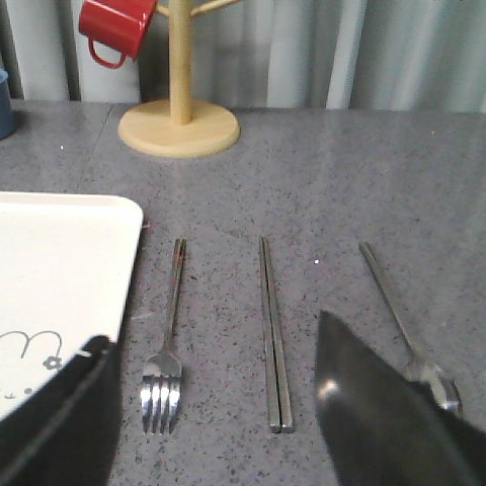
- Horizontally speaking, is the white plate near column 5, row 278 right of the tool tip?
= No
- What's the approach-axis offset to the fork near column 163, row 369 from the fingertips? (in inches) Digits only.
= 6.5
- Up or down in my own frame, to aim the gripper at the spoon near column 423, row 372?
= down
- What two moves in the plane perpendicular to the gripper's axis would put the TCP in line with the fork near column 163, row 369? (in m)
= left by 0.034; down by 0.120
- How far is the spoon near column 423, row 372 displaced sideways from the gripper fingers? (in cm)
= right by 13.7
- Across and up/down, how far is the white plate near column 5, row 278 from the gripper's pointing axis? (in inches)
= left by 6.5; down by 4.0
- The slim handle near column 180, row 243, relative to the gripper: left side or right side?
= left
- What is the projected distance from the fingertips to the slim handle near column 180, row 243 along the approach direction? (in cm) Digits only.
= 30.3
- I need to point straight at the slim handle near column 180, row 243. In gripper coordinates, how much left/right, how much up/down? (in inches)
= left by 1.2; down by 3.6
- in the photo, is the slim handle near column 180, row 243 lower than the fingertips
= No
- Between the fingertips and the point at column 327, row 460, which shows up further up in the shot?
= The fingertips
